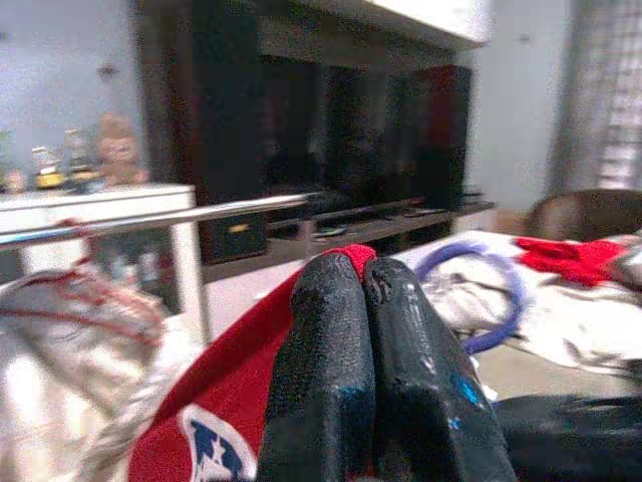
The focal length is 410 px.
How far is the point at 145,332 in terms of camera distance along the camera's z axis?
0.567 metres

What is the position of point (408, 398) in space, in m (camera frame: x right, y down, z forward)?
(0.012, 0.022, 0.058)

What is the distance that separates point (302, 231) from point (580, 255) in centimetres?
52.9

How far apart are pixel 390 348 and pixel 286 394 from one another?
18 mm

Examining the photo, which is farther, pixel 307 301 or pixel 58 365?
pixel 58 365

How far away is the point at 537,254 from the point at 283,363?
82.6 centimetres

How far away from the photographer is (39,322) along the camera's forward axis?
1.899 feet

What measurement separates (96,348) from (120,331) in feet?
0.184

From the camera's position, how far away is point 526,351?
644 mm

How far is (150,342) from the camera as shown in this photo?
56.9cm

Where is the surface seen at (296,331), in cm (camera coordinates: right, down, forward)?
(-0.5, 1.5, 6.8)

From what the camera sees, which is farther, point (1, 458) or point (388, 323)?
point (1, 458)

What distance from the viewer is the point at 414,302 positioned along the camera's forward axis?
0.237 feet

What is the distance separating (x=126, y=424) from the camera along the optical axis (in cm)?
49.6

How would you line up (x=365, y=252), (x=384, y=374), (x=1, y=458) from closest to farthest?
(x=384, y=374)
(x=365, y=252)
(x=1, y=458)

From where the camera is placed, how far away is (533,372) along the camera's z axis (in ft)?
1.944

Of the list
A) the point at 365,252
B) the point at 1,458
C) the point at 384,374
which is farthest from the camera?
the point at 1,458

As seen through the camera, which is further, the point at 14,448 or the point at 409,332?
the point at 14,448

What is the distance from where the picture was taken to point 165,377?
50.2 cm

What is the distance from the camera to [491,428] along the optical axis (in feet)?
0.188

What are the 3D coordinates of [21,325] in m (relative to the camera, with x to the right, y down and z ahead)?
(-0.432, 0.123, 0.575)

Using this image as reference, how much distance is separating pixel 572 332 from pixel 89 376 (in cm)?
74.0
